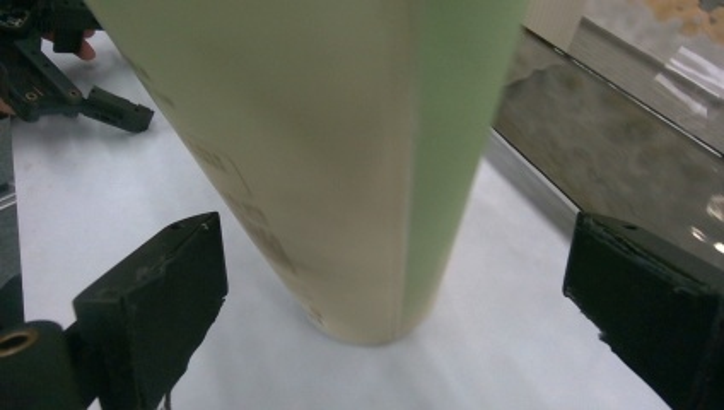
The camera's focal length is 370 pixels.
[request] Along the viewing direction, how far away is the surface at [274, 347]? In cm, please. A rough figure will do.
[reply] About 19 cm.
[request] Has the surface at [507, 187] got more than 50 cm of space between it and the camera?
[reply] No.
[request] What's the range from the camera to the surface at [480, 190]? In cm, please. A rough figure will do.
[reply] About 23 cm.
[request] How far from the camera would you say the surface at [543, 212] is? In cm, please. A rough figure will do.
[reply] About 22 cm.
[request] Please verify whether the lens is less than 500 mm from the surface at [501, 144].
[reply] Yes.
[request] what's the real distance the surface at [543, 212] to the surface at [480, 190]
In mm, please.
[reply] About 38 mm.
